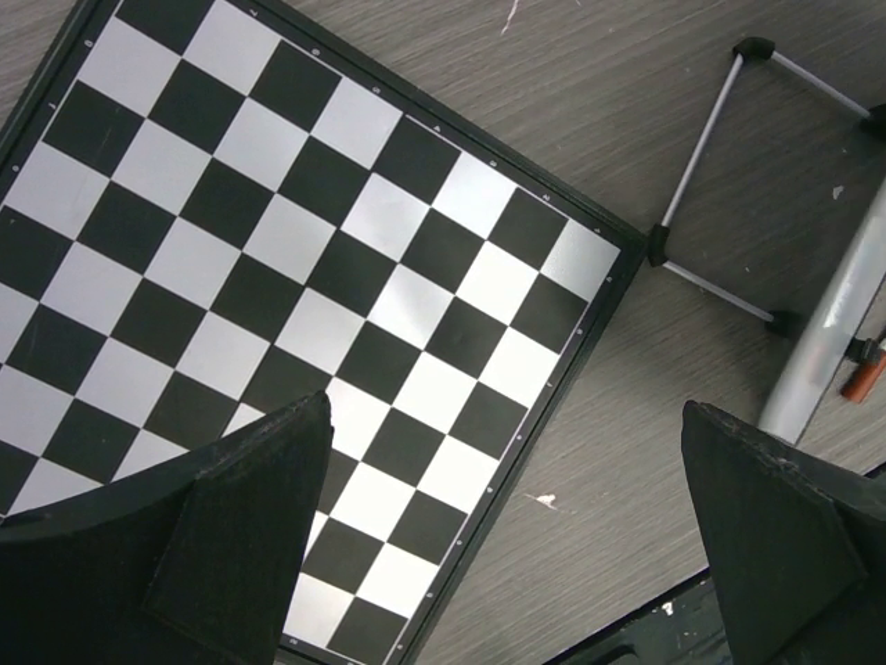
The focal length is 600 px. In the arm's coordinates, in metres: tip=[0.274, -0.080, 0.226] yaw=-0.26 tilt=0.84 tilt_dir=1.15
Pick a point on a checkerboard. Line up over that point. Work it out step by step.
Checkerboard: pixel (248, 243)
Going straight down, the gripper lands at: (447, 351)
Offset right in the image ≈ -0.104 m
Offset up in the image ≈ 0.057 m
Image right, in the arm's axes = (cos(yaw), sin(yaw)) = (cos(-0.26), sin(-0.26)) = (0.966, -0.257)
Image up, in the arm's axes = (-sin(yaw), cos(yaw)) = (0.257, 0.966)
Move = offset right · image right + offset up · image up = -0.104 · (0.966, -0.257) + 0.057 · (0.257, 0.966) = (-0.086, 0.082) m
Target = tip + move = (0.274, -0.080) + (-0.086, 0.082) = (0.188, 0.002) m
Distance to move = √((-0.086)² + 0.082²) = 0.119 m
Already lined up (within 0.02 m)? 0.119 ≥ 0.02, so no
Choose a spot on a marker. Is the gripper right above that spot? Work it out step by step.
Marker: pixel (863, 380)
Going straight down, the gripper lands at: (447, 351)
Offset right in the image ≈ 0.283 m
Offset up in the image ≈ -0.024 m
Image right, in the arm's axes = (cos(yaw), sin(yaw)) = (cos(-0.26), sin(-0.26)) = (0.966, -0.257)
Image up, in the arm's axes = (-sin(yaw), cos(yaw)) = (0.257, 0.966)
Move = offset right · image right + offset up · image up = 0.283 · (0.966, -0.257) + (-0.024) · (0.257, 0.966) = (0.267, -0.096) m
Target = tip + move = (0.274, -0.080) + (0.267, -0.096) = (0.541, -0.176) m
Distance to move = √(0.267² + (-0.096)²) = 0.284 m
Lined up (within 0.02 m)? 0.284 ≥ 0.02, so no
